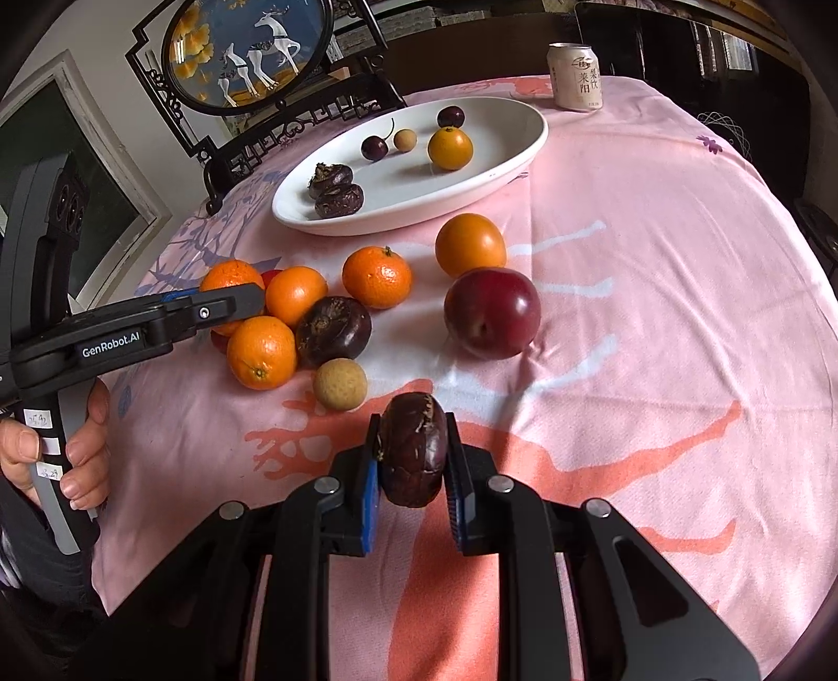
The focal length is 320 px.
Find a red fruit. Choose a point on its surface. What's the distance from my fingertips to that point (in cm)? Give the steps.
Where the fingertips would meet: pixel (417, 431), depth: about 12.9 cm
Red fruit: pixel (493, 306), depth: about 11.8 cm
Ahead = object depth - fingertip depth = 11.8 - 12.9 = -1.1 cm
Right of the fingertips: about 2.8 cm
Down from the fingertips: about -5.0 cm
Total distance = sqrt(ahead^2 + right^2 + down^2) = sqrt((-1.1)^2 + 2.8^2 + (-5.0)^2) = 5.8 cm
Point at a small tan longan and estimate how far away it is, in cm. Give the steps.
Pixel: (341, 379)
Opposite edges: (313, 384), (367, 384)
Size in the image = 367 - 313 = 54 px
True size: about 2.5 cm
Distance = focal length * true size / size in the image = 320 * 2.5 / 54 = 14.8 cm
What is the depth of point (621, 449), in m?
0.099
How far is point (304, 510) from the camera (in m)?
0.065
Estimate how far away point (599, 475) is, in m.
0.097
